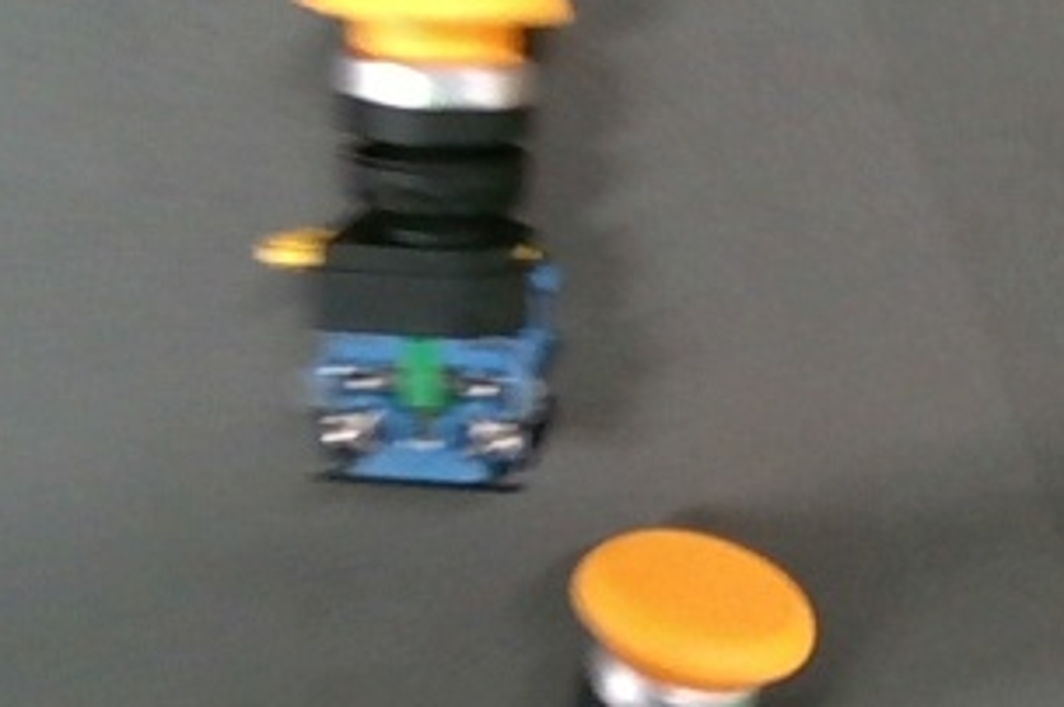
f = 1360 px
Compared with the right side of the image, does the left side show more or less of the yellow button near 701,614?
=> less
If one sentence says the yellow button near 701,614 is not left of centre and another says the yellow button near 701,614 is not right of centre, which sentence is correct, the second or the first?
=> the first
